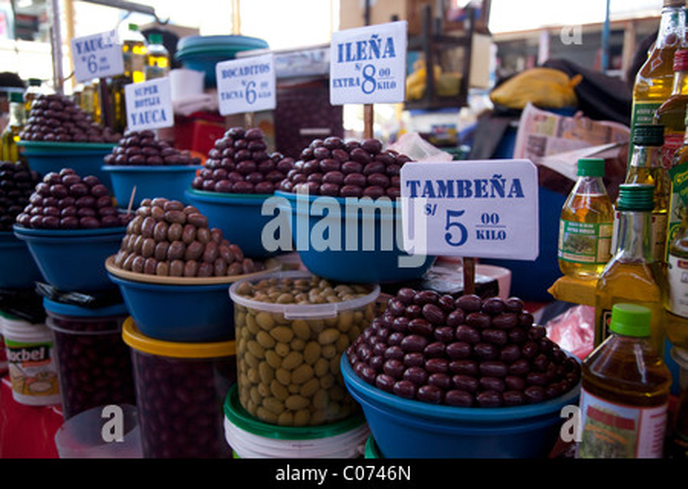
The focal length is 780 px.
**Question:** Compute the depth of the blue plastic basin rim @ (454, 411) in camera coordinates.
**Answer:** 74.3 centimeters.

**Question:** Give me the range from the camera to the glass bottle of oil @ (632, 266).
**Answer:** 76.8 centimeters.

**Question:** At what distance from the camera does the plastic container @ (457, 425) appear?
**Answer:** 75.1 centimeters.

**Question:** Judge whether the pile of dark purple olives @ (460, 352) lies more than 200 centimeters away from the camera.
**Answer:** No.

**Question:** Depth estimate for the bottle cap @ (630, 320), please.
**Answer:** 68.0 centimeters.

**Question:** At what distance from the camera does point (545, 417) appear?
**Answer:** 75.7 centimeters.

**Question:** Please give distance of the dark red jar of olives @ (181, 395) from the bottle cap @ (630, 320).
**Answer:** 67.1 centimeters.

